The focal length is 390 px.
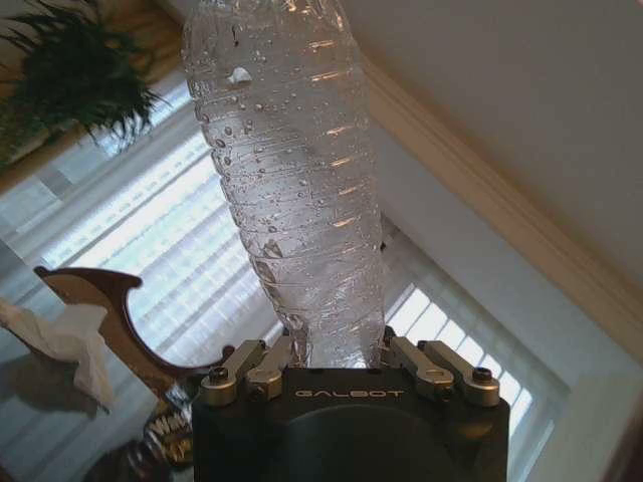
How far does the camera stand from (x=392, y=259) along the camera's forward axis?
9.285 feet

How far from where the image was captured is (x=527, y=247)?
70.54 inches

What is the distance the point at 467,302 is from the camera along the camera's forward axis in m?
2.820

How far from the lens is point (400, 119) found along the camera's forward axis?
1.843 meters

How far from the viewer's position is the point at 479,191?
71.68 inches

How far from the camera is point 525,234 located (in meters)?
1.795

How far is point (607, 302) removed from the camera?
1782 mm

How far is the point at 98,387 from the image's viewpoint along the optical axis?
15.98 inches
